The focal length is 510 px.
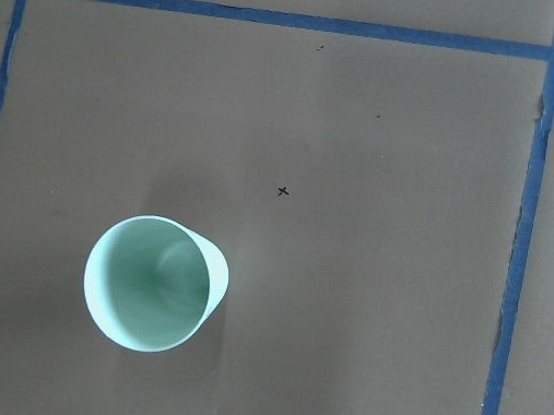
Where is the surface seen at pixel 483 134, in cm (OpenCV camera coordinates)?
(14.1, -4.9, 34.6)

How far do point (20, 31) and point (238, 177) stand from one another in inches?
8.32

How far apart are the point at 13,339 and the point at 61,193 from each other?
11.7cm

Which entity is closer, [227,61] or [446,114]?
[446,114]

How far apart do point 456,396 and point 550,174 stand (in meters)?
0.162

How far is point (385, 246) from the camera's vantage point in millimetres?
349

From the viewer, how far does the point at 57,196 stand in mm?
386

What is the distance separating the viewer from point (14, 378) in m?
0.379

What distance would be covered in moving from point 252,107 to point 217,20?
7.1 cm

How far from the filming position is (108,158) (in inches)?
15.04

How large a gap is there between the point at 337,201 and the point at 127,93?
177 millimetres

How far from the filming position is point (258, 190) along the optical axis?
364mm

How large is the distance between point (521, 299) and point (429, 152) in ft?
0.381

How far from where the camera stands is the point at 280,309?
14.00 inches

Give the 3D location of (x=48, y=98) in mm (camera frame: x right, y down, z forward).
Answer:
(-176, -84, 392)

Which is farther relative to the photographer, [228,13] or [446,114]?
[228,13]

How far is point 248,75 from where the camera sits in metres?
0.372

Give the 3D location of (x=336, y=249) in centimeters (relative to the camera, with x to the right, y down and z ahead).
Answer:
(4.1, 3.0, 35.4)

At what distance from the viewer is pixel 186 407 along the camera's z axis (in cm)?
35.9

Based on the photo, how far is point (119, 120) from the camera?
0.383m

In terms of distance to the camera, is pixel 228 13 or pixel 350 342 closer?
pixel 350 342
